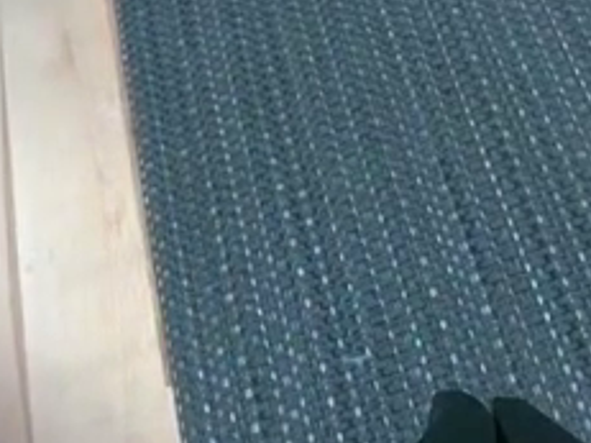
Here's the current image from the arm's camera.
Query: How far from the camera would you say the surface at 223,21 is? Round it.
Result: The surface at 223,21 lies at roughly 31cm from the camera.
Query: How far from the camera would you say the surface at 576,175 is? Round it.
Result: The surface at 576,175 lies at roughly 23cm from the camera.
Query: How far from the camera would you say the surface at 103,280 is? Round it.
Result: The surface at 103,280 lies at roughly 27cm from the camera.
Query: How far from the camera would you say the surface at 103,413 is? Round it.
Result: The surface at 103,413 lies at roughly 24cm from the camera.
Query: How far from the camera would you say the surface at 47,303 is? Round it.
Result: The surface at 47,303 lies at roughly 27cm from the camera.
